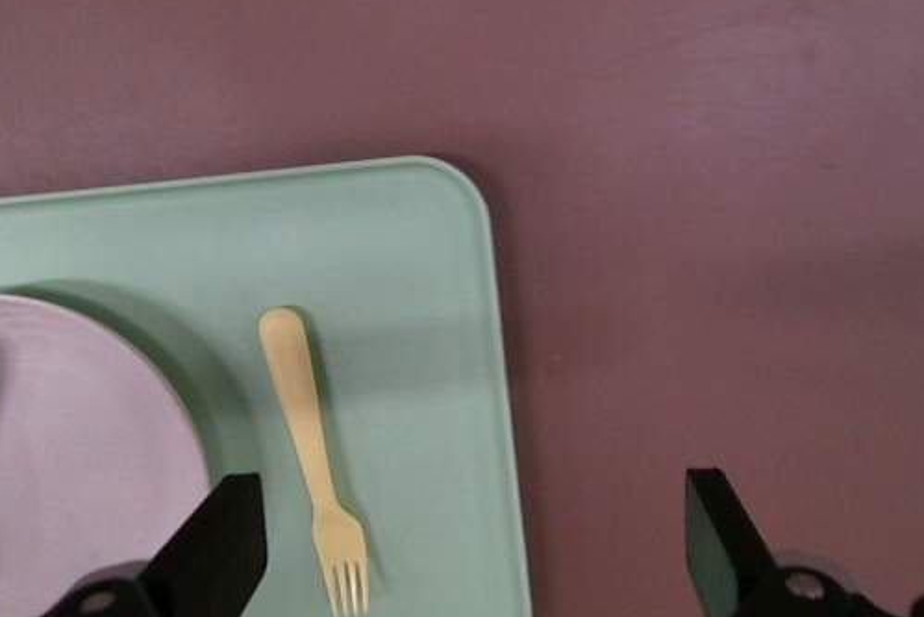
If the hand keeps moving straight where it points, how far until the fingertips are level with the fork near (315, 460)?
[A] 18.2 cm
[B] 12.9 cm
A
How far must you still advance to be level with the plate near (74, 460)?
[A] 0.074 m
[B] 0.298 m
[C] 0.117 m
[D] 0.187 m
D
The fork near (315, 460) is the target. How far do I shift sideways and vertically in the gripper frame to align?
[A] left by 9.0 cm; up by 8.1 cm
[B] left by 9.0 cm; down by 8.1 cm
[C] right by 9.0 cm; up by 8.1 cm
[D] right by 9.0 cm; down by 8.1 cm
B
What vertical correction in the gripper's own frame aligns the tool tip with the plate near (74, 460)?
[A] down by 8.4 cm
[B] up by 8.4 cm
A
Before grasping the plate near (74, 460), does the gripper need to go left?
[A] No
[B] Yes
B
